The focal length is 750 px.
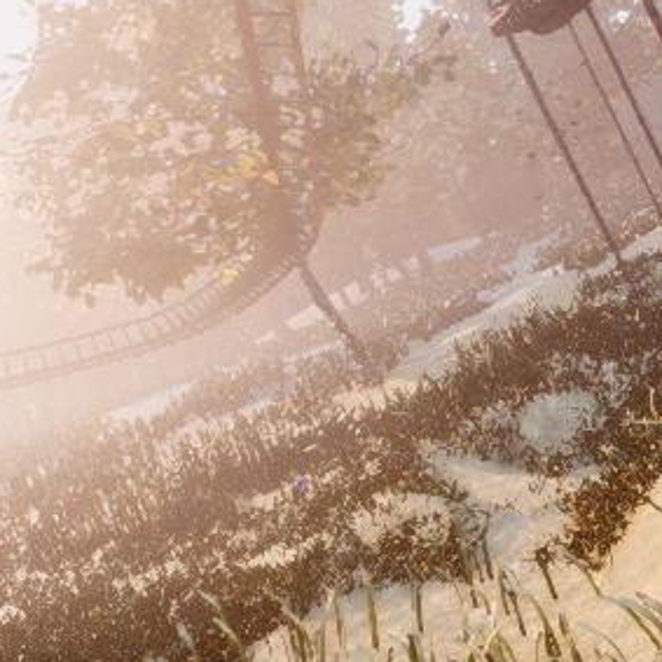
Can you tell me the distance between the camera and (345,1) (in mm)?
77625

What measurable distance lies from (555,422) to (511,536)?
14.8 ft

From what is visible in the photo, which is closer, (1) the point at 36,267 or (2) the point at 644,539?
(2) the point at 644,539

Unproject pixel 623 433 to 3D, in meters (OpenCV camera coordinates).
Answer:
(5.95, 2.10, 14.45)

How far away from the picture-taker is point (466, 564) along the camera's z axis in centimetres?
1088

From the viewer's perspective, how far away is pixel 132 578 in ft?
54.4

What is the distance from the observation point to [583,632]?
901 centimetres

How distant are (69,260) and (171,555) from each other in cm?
1650

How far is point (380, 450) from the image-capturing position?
1871 centimetres

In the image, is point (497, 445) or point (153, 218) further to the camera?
point (153, 218)

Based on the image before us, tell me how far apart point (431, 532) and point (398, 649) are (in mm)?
3104

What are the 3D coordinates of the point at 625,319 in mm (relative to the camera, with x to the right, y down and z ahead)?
(8808, -329, 21290)

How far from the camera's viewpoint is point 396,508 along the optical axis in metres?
14.3

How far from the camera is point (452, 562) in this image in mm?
12459

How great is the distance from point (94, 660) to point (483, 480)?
7811 mm

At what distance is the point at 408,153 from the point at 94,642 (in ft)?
207

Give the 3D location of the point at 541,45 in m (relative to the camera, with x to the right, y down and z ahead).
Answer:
(21.69, -28.96, 74.60)

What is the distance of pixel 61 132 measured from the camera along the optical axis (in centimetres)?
5783

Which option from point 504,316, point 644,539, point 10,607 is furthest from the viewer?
point 504,316

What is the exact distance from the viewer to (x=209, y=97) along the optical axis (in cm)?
2700

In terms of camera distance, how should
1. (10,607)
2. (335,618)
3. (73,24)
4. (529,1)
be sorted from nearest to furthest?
(335,618) < (10,607) < (529,1) < (73,24)

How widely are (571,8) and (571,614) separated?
13.8m

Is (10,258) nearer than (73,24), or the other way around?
(73,24)
